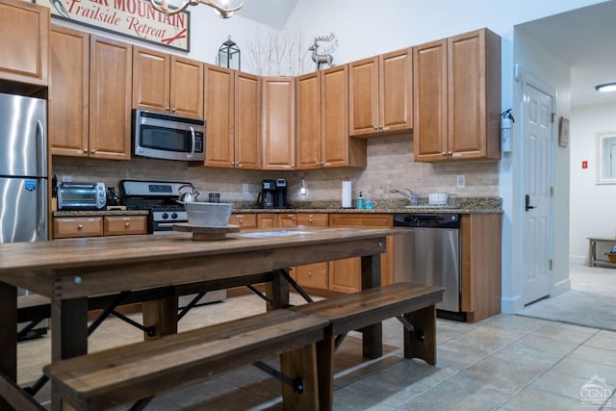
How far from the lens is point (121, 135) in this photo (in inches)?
166

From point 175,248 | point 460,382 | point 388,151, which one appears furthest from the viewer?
point 388,151

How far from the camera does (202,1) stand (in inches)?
121

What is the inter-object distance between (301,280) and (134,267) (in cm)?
333

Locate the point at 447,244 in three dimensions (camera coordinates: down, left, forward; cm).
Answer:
(32, -114, 376)

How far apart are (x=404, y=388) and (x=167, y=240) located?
1417mm

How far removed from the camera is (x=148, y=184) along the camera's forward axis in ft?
15.1

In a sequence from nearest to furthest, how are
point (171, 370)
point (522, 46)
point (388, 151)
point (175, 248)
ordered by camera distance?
point (171, 370), point (175, 248), point (522, 46), point (388, 151)

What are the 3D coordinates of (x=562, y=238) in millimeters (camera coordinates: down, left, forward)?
(360, -2801, 5043)

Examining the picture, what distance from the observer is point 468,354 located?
288 cm

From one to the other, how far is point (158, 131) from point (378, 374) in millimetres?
3084

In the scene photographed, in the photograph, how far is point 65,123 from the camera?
3.90 m

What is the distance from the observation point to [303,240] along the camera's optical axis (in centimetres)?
223

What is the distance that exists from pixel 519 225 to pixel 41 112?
4050mm

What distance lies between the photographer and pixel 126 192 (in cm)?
440

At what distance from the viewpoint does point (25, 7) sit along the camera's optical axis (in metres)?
3.40

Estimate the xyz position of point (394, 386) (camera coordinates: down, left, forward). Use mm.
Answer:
(943, -449, 2389)

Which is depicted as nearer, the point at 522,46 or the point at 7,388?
the point at 7,388

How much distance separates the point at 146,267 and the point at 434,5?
13.4 feet

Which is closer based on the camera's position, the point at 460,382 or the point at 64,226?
the point at 460,382

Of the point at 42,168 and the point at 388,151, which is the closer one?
the point at 42,168

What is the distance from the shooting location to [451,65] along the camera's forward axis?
13.3 ft

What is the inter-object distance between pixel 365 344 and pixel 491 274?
1632mm
